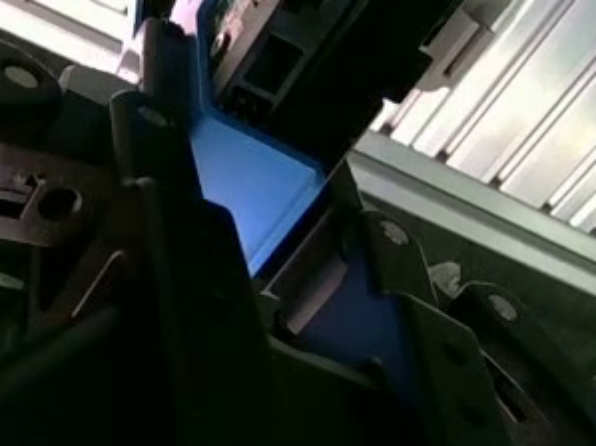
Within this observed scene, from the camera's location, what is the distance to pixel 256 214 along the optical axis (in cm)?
13.7

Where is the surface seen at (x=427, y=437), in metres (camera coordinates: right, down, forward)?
(0.013, 0.023, 0.089)

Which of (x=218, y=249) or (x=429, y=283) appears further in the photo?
(x=429, y=283)

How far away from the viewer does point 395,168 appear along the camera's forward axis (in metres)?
0.475

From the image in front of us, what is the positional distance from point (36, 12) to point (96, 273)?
0.332 metres

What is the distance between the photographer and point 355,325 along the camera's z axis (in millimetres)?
115

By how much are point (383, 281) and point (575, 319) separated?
1705mm

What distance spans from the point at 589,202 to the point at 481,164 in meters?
0.077

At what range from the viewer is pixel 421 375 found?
97 mm

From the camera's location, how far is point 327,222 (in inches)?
5.33

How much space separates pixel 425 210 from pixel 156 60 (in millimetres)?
372

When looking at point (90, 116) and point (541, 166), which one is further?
point (541, 166)

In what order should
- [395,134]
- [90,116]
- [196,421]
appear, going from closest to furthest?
[196,421], [90,116], [395,134]

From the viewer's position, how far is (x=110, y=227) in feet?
0.325

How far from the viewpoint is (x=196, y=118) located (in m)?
0.128

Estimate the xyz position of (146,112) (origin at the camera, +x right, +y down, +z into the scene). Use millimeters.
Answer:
(-23, -16, 115)

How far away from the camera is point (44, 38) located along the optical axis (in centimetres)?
39.7

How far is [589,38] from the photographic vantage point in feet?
1.452

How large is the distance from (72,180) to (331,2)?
0.160 feet

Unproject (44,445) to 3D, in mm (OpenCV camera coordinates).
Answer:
(-22, 19, 67)

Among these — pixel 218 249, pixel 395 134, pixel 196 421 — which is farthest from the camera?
pixel 395 134

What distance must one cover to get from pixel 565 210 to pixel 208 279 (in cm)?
45.5

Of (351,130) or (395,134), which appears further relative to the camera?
(395,134)
